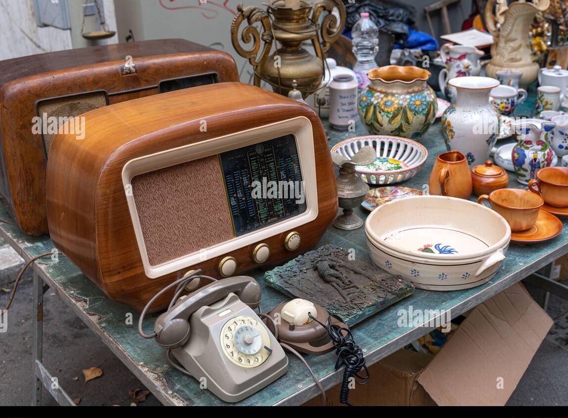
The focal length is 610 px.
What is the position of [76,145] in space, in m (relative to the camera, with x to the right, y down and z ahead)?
(-0.41, -0.12, 1.19)

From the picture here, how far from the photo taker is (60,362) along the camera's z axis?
236 centimetres

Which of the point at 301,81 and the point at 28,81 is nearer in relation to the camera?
the point at 28,81

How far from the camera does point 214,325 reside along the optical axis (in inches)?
40.8

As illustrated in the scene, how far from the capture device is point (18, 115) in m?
1.35

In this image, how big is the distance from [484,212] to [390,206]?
220 mm

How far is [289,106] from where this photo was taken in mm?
1297

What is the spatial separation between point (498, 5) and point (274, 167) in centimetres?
155

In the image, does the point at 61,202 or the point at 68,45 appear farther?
the point at 68,45

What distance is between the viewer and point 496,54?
2.45 metres

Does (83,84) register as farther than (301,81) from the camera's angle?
No

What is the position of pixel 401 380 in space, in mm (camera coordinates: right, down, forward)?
(297, 435, 1544)

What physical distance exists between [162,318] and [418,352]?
890 mm

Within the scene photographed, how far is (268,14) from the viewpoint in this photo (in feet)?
5.99

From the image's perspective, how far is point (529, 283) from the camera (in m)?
2.33

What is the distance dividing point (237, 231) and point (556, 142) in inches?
44.5

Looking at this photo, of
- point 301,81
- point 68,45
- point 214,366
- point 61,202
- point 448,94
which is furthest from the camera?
point 68,45

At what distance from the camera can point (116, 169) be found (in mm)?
1084

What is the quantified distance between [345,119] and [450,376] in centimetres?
94

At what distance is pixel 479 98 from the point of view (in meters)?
1.75

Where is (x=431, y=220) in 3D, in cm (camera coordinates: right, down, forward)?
(36, 3, 151)

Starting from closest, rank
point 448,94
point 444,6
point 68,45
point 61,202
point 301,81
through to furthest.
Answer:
point 61,202, point 301,81, point 448,94, point 68,45, point 444,6

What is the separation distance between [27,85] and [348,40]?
1657 mm
